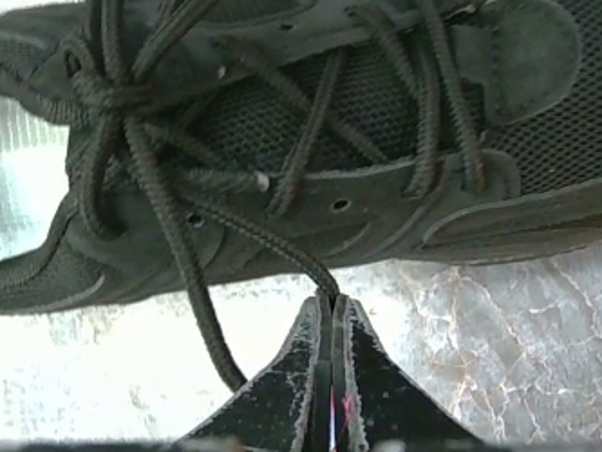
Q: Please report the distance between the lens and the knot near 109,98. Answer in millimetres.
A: The camera is 137 mm from the knot near 109,98.
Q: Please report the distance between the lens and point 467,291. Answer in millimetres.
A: The camera is 233 mm from point 467,291.
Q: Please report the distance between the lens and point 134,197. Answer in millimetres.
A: The camera is 139 mm from point 134,197.
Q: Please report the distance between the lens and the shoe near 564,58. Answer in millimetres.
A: The camera is 153 mm from the shoe near 564,58.
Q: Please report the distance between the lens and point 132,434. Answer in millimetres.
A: The camera is 270 mm from point 132,434.
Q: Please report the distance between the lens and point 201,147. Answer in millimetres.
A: The camera is 144 mm from point 201,147.
